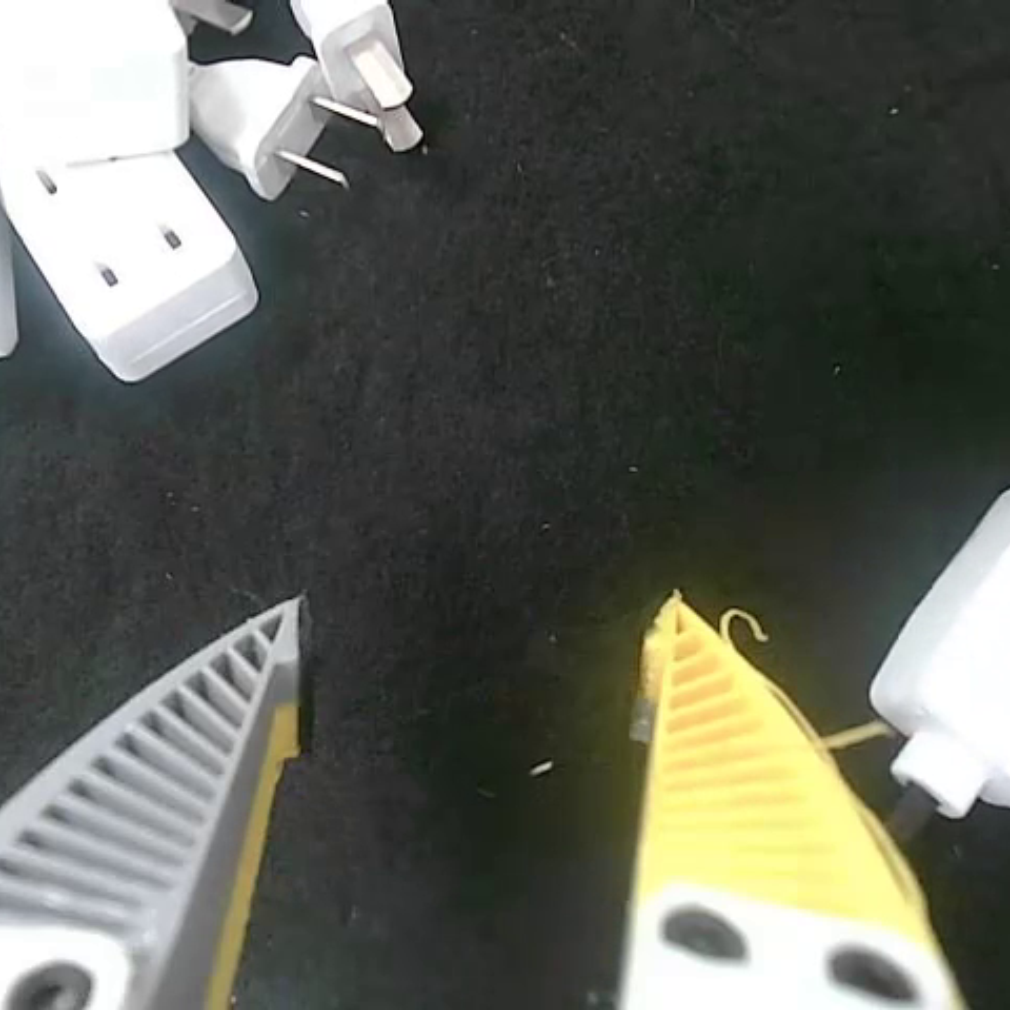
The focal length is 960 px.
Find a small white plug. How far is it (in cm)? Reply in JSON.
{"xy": [255, 110], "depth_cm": 17.4}
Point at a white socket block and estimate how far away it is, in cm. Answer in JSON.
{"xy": [83, 78], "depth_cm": 15.3}
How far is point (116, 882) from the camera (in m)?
0.08
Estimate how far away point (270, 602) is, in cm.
16.5
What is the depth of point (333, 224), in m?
0.18
